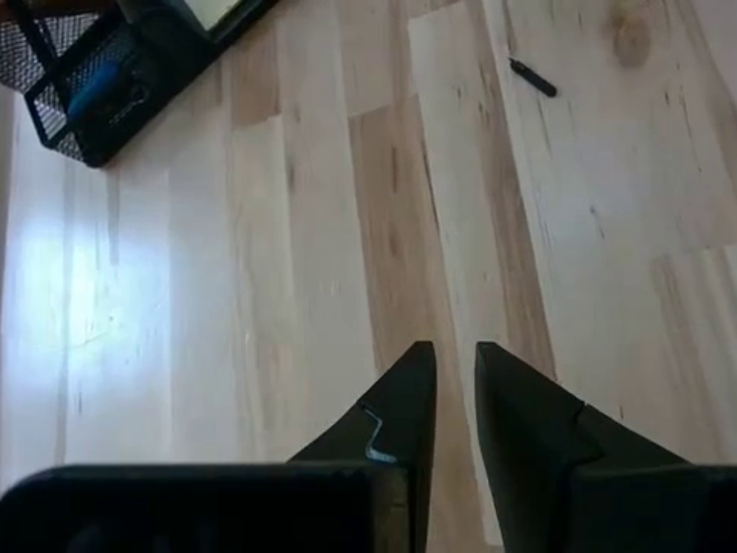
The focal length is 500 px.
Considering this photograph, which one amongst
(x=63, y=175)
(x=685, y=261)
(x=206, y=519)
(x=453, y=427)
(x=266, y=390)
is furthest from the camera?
(x=63, y=175)

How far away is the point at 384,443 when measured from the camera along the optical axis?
0.206 ft

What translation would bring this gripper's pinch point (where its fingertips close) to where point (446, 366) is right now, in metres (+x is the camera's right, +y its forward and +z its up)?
(0.017, 0.130, -0.023)

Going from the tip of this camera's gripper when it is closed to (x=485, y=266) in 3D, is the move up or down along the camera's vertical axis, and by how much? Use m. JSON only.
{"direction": "up", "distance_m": 0.025}

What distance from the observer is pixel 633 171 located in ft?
0.711

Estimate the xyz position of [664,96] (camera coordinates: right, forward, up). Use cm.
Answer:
(13.7, 21.7, 8.4)

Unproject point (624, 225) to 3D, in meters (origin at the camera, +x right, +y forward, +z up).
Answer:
(0.116, 0.214, 0.023)

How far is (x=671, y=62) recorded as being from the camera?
0.716ft

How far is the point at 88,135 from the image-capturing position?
14.22 inches

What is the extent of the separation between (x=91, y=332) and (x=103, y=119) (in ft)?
0.478

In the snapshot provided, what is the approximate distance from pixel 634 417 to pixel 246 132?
27.1cm

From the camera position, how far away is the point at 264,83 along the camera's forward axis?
1.065 ft

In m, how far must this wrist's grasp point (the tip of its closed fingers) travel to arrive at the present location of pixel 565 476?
0.052

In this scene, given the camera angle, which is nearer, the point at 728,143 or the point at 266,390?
the point at 728,143

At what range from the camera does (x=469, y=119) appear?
25.8 cm

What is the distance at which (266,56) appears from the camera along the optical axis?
12.94 inches

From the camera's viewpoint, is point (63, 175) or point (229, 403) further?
point (63, 175)

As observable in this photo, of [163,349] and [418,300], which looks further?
[163,349]

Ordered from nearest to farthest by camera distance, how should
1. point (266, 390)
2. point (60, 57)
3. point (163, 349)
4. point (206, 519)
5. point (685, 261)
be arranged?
1. point (206, 519)
2. point (685, 261)
3. point (266, 390)
4. point (163, 349)
5. point (60, 57)

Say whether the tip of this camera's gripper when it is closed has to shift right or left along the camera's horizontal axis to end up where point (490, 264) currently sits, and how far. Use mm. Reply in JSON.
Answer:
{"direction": "right", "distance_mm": 39}

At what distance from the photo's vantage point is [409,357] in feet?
0.318

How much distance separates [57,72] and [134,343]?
0.636ft

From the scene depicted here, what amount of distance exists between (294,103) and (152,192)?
11.7 centimetres

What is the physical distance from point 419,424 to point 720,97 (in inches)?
8.93

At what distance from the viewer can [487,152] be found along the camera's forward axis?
9.84 inches

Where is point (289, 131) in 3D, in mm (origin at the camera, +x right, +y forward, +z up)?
(-47, 308, 88)
